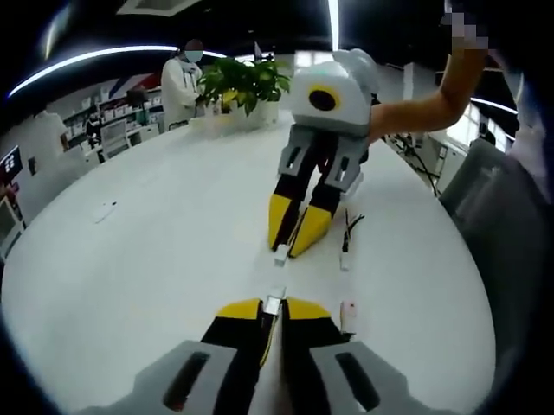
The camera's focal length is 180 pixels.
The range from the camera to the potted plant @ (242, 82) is 20.0 in.
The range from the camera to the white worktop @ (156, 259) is 6.0 in.
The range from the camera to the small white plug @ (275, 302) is 4.6 in.
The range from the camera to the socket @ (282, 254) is 6.2 in.
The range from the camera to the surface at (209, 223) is 7.9 in.
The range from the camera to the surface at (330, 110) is 5.4 in.
